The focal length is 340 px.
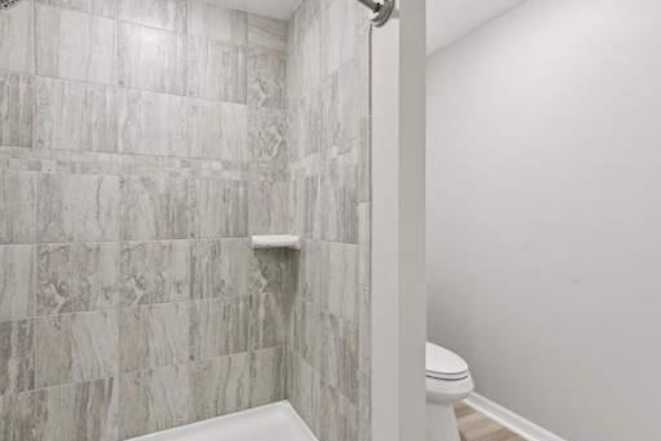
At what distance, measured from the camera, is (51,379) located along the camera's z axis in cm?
131

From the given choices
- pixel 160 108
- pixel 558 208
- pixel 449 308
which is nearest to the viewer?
pixel 160 108

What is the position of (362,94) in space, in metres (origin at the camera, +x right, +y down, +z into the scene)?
(0.11, -0.45, 1.21)

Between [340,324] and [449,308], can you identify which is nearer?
[340,324]

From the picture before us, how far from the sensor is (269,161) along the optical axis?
5.83 ft

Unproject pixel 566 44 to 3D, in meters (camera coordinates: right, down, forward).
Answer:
(1.20, -0.91, 1.87)

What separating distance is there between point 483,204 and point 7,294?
8.30 feet

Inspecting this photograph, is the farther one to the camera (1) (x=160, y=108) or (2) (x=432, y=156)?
(2) (x=432, y=156)

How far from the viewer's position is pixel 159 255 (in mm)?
1510

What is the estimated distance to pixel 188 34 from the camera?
158 cm

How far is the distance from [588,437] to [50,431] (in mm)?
2461

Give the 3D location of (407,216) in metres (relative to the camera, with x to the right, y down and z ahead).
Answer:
(0.23, -0.01, 1.04)

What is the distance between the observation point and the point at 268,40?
1.78 meters

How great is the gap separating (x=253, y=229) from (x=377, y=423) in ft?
3.39

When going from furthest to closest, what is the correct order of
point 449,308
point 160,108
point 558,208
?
point 449,308 > point 558,208 > point 160,108

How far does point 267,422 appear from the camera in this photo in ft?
5.47

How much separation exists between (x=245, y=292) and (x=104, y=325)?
636mm

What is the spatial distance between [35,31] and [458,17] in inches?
88.5

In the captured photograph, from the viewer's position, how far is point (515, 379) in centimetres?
210

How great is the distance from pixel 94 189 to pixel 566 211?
2.29 metres

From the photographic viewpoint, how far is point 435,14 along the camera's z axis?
85.0 inches

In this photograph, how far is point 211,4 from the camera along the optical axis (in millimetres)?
1638

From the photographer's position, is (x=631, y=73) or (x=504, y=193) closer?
(x=631, y=73)
